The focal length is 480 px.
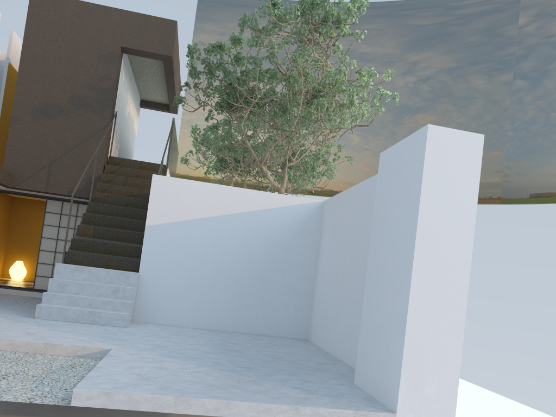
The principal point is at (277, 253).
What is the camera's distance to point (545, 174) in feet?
56.5

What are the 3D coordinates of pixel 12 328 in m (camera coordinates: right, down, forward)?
(-2.93, 0.82, 5.29)

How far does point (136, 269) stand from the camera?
7373 millimetres

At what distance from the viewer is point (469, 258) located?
3.77 meters

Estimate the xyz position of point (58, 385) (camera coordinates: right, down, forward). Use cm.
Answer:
(-167, 101, 366)

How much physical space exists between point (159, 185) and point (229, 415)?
4.69m

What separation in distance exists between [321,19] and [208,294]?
475cm

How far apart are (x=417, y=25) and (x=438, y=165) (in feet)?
64.7

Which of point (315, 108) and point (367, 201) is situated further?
point (315, 108)

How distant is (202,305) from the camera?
7359 millimetres

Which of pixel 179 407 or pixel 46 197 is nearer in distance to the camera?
pixel 179 407

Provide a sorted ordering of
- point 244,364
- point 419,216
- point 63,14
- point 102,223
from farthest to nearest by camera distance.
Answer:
1. point 63,14
2. point 102,223
3. point 244,364
4. point 419,216

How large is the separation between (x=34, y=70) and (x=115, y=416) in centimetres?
712

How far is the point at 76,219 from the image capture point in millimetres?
9833

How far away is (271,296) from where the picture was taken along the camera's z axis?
24.8 ft

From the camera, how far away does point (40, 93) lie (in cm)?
905

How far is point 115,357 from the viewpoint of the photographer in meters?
4.43

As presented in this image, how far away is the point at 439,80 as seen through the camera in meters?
20.0

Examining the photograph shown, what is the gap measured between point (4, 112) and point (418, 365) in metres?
11.1

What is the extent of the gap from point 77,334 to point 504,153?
57.5ft

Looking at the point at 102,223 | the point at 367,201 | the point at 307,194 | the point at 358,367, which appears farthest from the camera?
the point at 307,194

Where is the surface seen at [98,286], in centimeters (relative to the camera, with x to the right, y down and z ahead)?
(-253, 47, 675)

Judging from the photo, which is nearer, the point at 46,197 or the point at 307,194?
the point at 46,197
